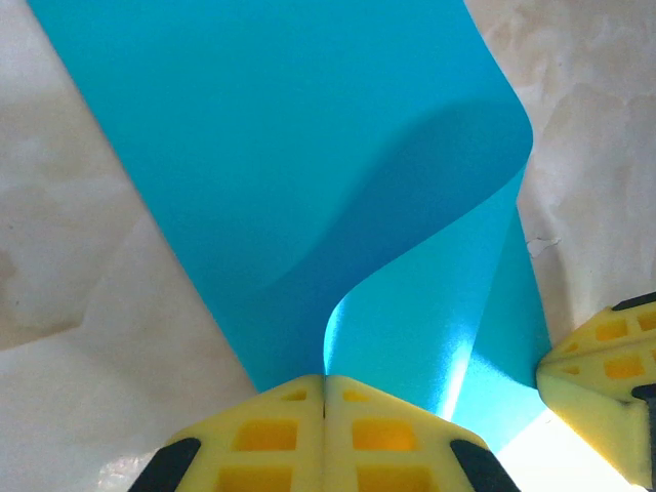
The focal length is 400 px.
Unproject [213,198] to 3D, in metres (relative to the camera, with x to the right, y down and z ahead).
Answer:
(-0.024, -0.011, 0.090)

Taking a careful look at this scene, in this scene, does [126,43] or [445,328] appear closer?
[126,43]

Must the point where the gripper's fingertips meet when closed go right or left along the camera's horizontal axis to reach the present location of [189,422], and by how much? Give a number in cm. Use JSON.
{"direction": "left", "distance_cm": 3.2}

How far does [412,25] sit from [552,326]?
115mm

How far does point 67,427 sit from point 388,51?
115mm

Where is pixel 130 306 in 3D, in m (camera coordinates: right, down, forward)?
(-0.041, 0.012, 0.087)

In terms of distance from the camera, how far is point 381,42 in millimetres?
101

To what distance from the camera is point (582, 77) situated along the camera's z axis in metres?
0.134

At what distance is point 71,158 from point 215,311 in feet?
0.142

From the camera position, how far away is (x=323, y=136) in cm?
9.9

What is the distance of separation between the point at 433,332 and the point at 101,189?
0.312 ft

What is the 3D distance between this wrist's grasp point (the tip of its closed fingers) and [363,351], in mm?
22

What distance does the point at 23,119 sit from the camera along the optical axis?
2.91 inches

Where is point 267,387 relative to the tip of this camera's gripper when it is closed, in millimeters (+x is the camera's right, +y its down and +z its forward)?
(-15, 1, 8)

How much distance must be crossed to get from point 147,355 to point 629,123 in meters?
0.179

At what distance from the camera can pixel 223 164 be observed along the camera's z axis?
90 millimetres

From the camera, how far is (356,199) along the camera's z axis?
0.105m

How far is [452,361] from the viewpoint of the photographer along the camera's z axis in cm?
12.6

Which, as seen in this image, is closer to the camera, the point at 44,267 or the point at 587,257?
the point at 44,267

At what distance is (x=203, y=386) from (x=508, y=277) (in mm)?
100

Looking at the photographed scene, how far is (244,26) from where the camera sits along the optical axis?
8.7 centimetres

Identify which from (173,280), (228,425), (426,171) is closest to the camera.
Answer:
(228,425)

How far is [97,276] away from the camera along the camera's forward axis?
8.3cm

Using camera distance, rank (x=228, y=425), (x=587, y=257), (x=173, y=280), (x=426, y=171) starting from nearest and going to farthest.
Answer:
(x=228, y=425)
(x=173, y=280)
(x=426, y=171)
(x=587, y=257)

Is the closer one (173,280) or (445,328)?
(173,280)

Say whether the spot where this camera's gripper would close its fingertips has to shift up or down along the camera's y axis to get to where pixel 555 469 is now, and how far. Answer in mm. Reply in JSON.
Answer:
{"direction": "down", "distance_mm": 55}

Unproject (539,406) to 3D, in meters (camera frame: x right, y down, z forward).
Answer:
(0.082, 0.059, 0.150)
